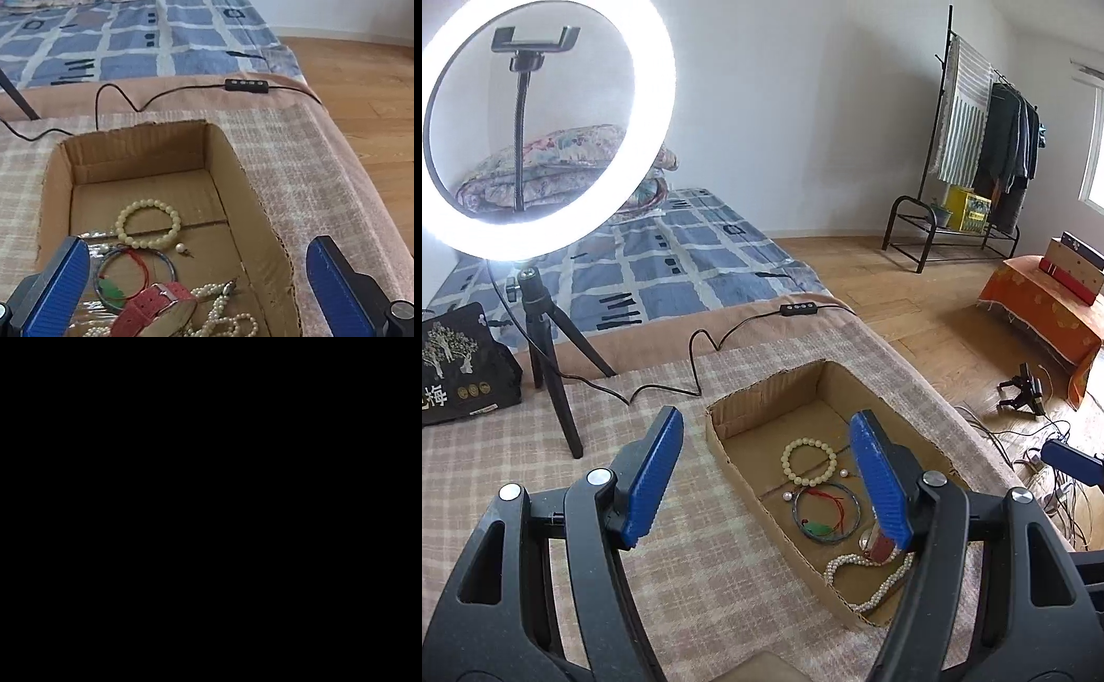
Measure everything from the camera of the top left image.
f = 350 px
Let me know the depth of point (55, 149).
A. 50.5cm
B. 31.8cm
B
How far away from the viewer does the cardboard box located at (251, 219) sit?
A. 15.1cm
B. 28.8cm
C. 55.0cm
B
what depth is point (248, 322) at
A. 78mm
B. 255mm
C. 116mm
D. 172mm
B
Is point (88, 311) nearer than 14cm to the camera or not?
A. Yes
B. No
B
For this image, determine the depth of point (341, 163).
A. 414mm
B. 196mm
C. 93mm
A
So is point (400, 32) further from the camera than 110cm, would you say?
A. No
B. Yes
B
